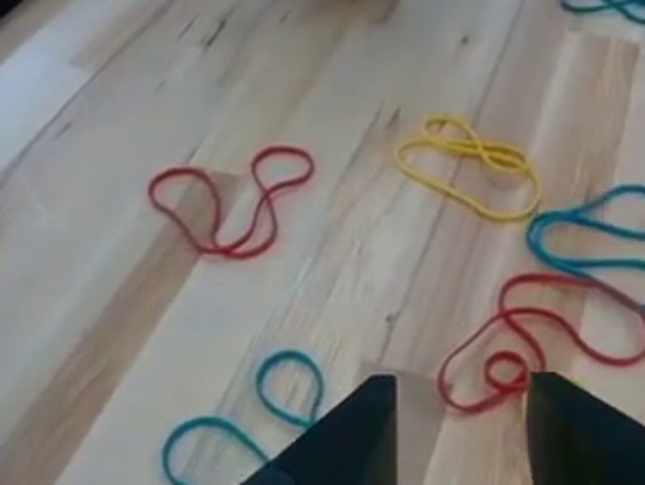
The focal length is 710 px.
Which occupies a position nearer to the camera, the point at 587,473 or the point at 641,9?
the point at 587,473

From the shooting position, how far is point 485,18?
1.463 feet

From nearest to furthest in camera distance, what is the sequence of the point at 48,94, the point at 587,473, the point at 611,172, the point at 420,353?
the point at 587,473 → the point at 420,353 → the point at 611,172 → the point at 48,94

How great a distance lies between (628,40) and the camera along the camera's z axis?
16.40 inches

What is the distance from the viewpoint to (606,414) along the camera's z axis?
0.09m

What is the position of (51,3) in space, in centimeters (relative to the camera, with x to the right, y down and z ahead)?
(-17.9, -15.9, 50.1)

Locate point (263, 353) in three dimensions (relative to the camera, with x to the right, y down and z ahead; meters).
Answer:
(-0.024, 0.047, 0.299)

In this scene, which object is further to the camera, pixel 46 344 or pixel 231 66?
pixel 231 66

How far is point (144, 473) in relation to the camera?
0.884ft

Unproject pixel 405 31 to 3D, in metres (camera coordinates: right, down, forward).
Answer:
(0.053, -0.131, 0.443)

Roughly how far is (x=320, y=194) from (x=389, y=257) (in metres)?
0.06

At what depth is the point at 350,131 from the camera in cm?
38.7

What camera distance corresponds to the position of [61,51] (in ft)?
1.52

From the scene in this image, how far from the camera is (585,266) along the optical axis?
12.16 inches

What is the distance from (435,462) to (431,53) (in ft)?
0.85

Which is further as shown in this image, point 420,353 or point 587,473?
point 420,353

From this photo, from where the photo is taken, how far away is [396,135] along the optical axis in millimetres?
381

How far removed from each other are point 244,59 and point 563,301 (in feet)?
0.81

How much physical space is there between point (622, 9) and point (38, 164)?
360 millimetres

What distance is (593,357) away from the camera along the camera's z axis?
0.911 ft

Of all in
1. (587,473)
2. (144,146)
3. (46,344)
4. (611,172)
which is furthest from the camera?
(144,146)

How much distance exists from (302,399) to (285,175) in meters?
0.13

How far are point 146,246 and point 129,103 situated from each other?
113 millimetres
